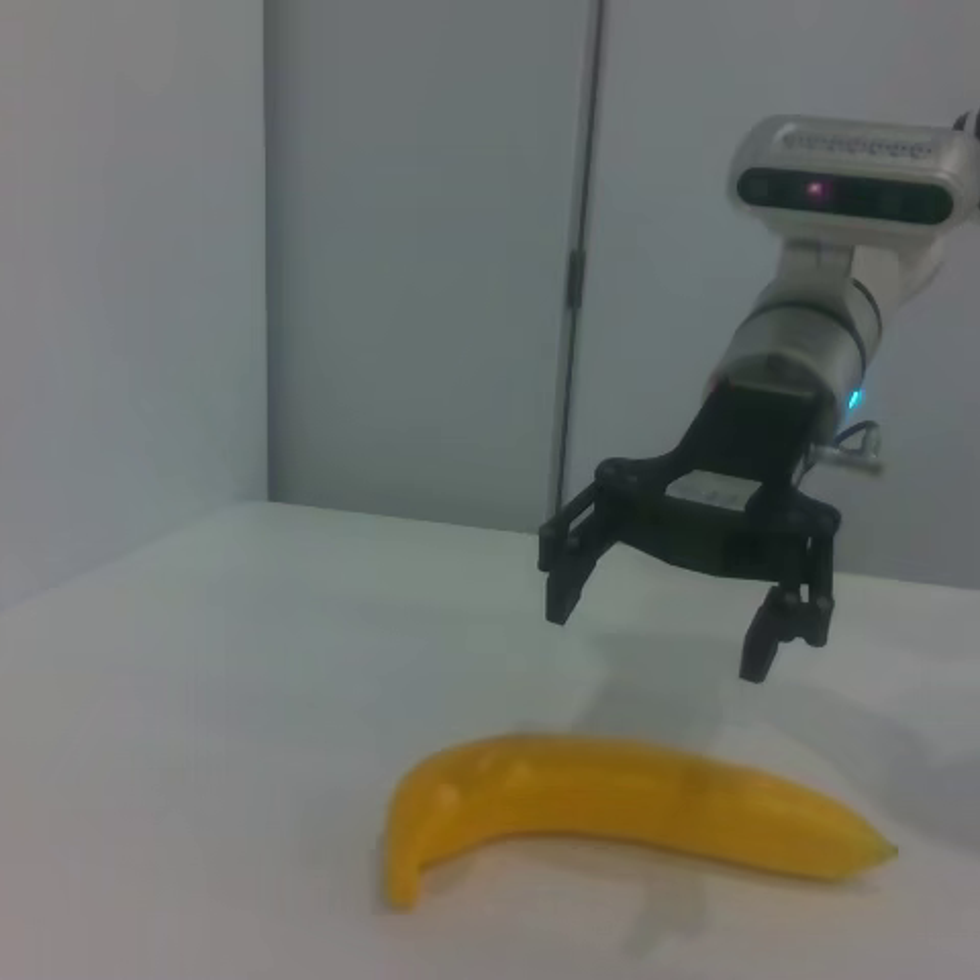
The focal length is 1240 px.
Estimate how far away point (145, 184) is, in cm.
83.7
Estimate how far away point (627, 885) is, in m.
0.479
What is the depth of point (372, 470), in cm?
103.0
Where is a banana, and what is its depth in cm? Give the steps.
Pixel: (619, 807)
Endpoints: (385, 828), (831, 798)
Size in pixels = √((831 - 385)² + (828 - 798)²) = 447 px
Real size ≈ 17.7 cm
Depth = focal length × real size / size in pixels = 1240 × 17.7 / 447 = 49.1 cm
